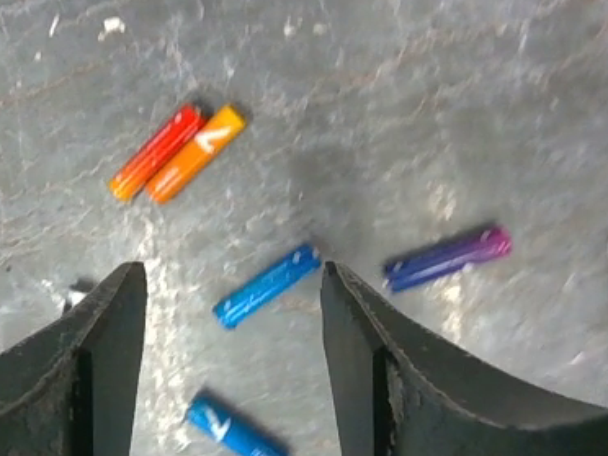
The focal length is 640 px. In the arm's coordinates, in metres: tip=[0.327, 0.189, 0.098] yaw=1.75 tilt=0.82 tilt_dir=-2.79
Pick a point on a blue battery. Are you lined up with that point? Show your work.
Blue battery: at (299, 262)
Where the gripper would land, going straight down: (275, 233)
Error right in the image ≈ 0.009 m
Error up in the image ≈ -0.010 m
Image right, in the arm's axes = (cos(yaw), sin(yaw)) = (cos(1.75), sin(1.75)) = (-0.178, 0.984)
Image up, in the arm's axes = (-sin(yaw), cos(yaw)) = (-0.984, -0.178)
Move = error right × image right + error up × image up = 0.009 × (-0.178, 0.984) + (-0.010) × (-0.984, -0.178) = (0.008, 0.011) m
Goal = tip + move = (0.327, 0.189) + (0.008, 0.011) = (0.335, 0.200) m
Length of the move = √(0.008² + 0.011²) = 0.014 m
Lined up (within 0.02 m)? 0.014 < 0.02, so yes
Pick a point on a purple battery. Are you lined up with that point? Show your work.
Purple battery: at (419, 267)
Where the gripper would land, going straight down: (275, 233)
Error right in the image ≈ 0.051 m
Error up in the image ≈ -0.010 m
Image right, in the arm's axes = (cos(yaw), sin(yaw)) = (cos(1.75), sin(1.75)) = (-0.178, 0.984)
Image up, in the arm's axes = (-sin(yaw), cos(yaw)) = (-0.984, -0.178)
Move = error right × image right + error up × image up = 0.051 × (-0.178, 0.984) + (-0.010) × (-0.984, -0.178) = (0.001, 0.052) m
Goal = tip + move = (0.327, 0.189) + (0.001, 0.052) = (0.328, 0.241) m
Length of the move = √(0.001² + 0.052²) = 0.052 m
Lined up (within 0.02 m)? 0.052 ≥ 0.02, so no
